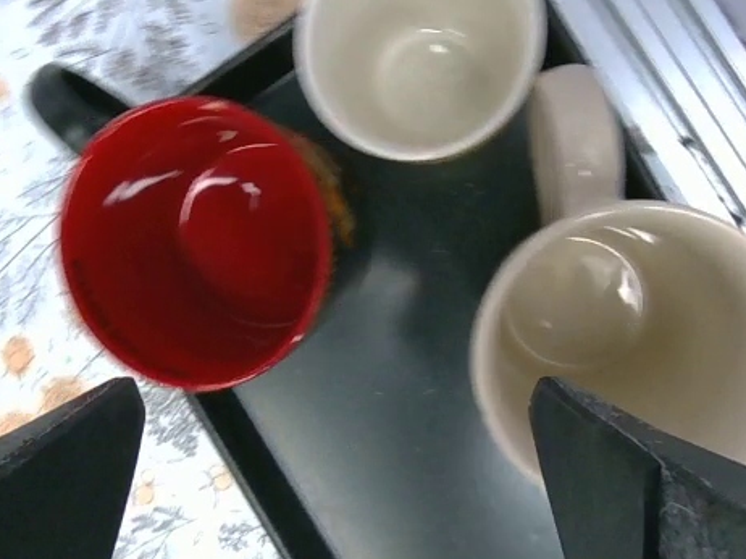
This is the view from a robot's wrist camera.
Pick the one farther from the gripper's fingertips: the handle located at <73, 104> or the cream mug located at <643, 306>? the cream mug
The gripper should back off from the black tray located at <401, 511>; which way should it move sideways? left
State whether the red mug located at <197, 241> appears to the right or left of the fingertips in the image. left
Is the red mug located at <197, 241> down or up from the handle, going by the image? down
To get the black tray located at <401, 511> to the handle, which way does it have to go in the frame: down or up? up
Determine whether a 5 cm forward translation of the gripper moves the fingertips beyond the point level with the black tray located at <401, 511>. (Y/N) N
